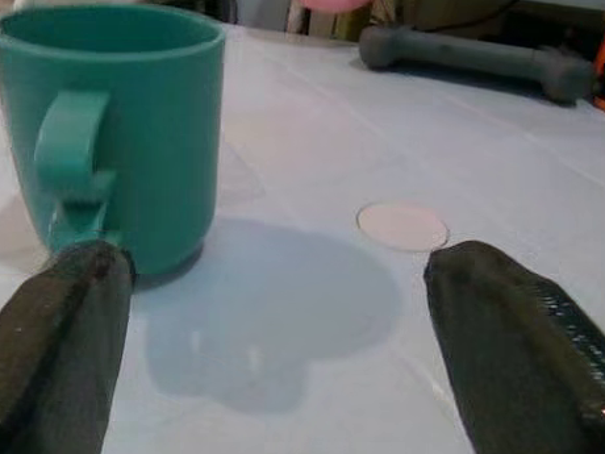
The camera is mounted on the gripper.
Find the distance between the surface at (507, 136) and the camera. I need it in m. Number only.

0.410

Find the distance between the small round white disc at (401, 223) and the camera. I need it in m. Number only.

0.286

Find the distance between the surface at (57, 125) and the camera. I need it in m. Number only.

0.144

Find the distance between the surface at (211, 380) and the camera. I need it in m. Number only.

0.181

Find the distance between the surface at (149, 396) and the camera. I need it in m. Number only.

0.172

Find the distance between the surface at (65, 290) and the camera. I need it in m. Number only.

0.072

